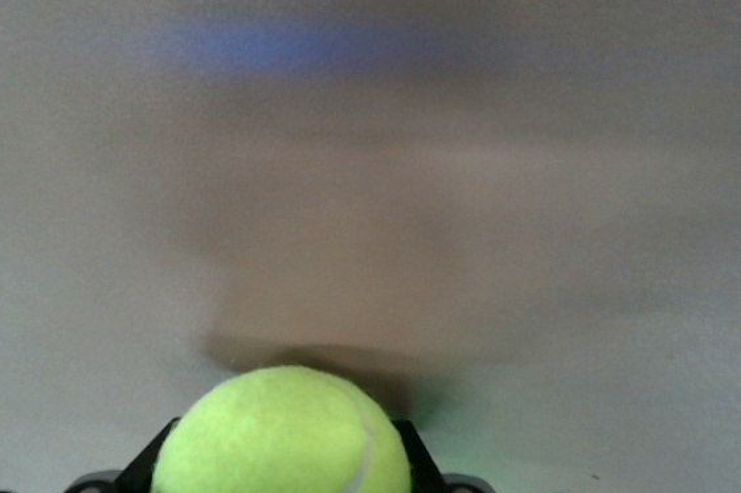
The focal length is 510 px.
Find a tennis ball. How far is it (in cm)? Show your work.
Location: (282, 472)
Endpoints: (155, 468), (409, 468)
Span in pixels = 409 - 155 = 254 px
Physical span ≈ 5.9 cm
Distance = focal length · physical span / span in pixels = 510 · 5.9 / 254 = 11.8 cm
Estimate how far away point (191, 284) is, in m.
0.14
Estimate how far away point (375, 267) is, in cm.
12.1
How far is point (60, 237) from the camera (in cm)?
13.3
